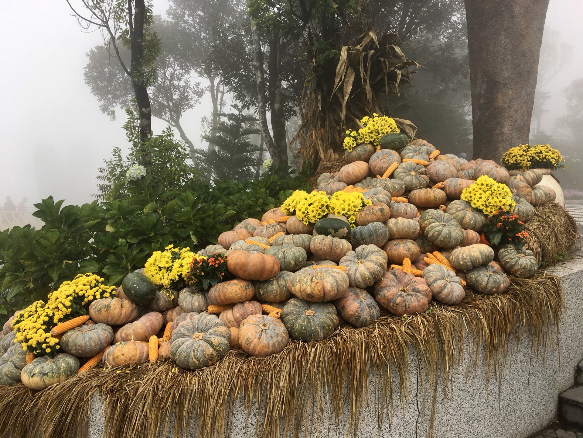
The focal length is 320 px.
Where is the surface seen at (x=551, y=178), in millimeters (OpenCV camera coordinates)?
(3658, -575, 4527)

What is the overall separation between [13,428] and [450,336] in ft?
8.88

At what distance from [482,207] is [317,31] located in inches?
190

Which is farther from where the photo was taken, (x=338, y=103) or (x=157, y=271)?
(x=338, y=103)

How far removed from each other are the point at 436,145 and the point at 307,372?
46.6 feet

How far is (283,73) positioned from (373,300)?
27.8 ft

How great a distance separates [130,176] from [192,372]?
12.3 feet

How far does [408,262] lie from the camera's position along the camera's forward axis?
2537 millimetres

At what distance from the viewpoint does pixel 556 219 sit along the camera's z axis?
3383mm

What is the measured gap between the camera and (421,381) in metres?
2.13

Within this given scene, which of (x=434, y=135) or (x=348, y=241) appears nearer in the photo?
(x=348, y=241)

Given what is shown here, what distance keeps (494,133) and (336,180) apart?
17.0ft

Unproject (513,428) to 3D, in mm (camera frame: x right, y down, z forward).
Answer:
(1874, 1762, 2709)

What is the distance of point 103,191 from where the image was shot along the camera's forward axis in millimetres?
7941

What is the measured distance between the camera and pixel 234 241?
2.94m

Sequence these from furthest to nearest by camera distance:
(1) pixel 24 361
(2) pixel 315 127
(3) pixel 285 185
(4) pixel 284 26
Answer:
(4) pixel 284 26 > (2) pixel 315 127 > (3) pixel 285 185 > (1) pixel 24 361

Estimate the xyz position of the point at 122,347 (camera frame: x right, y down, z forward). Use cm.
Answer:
(-102, 77, 193)

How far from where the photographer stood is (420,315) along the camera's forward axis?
218 centimetres

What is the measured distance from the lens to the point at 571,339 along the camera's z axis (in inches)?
122

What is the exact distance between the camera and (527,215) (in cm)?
325

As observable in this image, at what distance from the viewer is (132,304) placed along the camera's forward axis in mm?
2283

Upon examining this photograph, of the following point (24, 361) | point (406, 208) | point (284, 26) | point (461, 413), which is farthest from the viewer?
point (284, 26)
